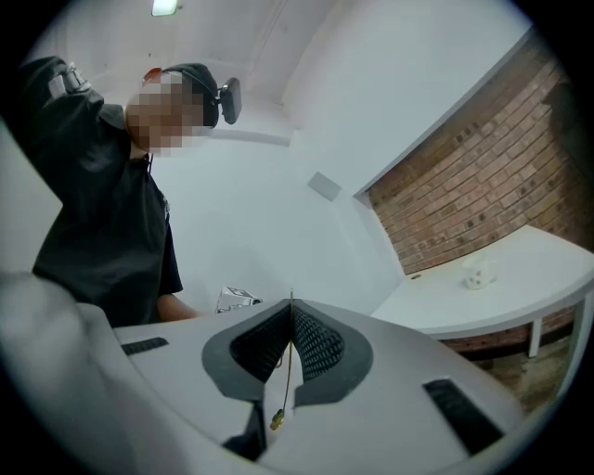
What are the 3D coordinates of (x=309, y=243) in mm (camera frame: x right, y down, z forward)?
(77, 63, 795)

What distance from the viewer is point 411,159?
66.3 cm

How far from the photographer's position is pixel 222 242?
600mm

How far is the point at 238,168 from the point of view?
82.9 centimetres

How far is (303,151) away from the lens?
107.8cm

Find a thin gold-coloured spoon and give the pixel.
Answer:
[277,420]

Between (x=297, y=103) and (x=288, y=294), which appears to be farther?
(x=297, y=103)

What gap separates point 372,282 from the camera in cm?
82.2

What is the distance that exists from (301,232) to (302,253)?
0.426ft

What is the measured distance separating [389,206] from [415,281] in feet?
1.693

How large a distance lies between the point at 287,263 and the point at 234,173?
0.640m

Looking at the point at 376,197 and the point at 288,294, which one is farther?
the point at 376,197

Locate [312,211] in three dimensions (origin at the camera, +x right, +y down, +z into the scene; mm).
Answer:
(107, -136, 916)

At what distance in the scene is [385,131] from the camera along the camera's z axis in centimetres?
63.5

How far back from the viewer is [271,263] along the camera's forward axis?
2.148ft

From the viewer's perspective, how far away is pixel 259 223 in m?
0.725

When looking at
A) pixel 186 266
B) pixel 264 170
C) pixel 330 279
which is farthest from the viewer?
pixel 264 170

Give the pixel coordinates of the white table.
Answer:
[520,279]

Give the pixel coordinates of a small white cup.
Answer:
[475,276]

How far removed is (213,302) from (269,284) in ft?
0.830
